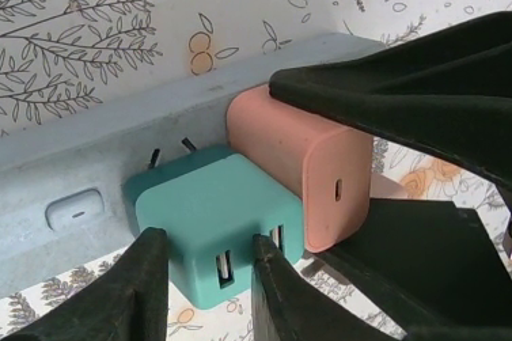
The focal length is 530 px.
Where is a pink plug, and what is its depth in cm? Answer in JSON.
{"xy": [295, 167], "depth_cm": 15.4}
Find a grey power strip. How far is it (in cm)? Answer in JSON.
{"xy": [30, 209], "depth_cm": 16.0}
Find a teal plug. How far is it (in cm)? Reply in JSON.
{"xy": [207, 215], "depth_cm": 15.0}
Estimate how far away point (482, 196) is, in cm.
34.9
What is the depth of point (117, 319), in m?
0.084
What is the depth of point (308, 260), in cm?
27.9
